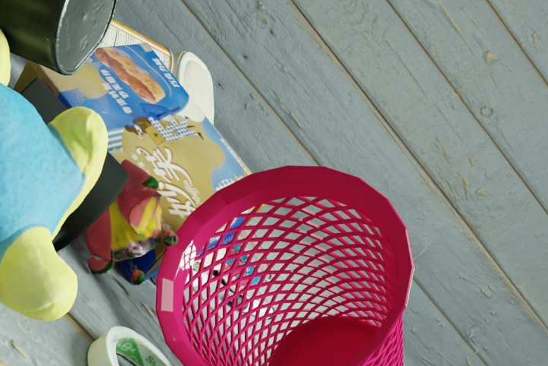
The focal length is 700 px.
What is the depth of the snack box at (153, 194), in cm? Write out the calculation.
Edge pixels: (45, 67), (133, 283)
Real span: about 21.2 cm
Span in the image = sqrt((133 - 45)^2 + (283 - 67)^2) = 233 px
Distance = focal length * real span / span in the image = 700 * 21.2 / 233 = 63.7 cm
